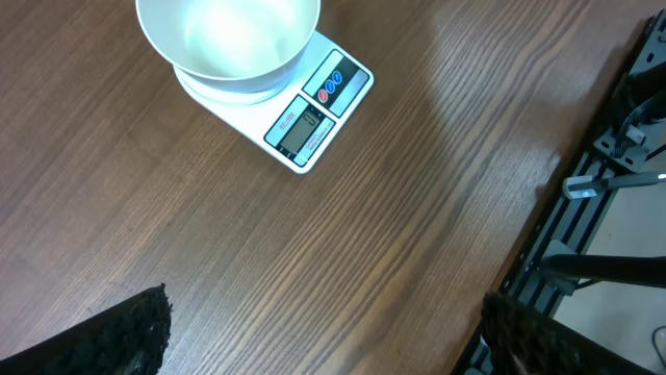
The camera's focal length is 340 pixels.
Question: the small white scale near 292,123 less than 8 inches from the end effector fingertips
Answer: no

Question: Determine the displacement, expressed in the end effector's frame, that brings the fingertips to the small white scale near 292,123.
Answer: 1.8 inches to the left / 1.1 inches down / 11.9 inches forward

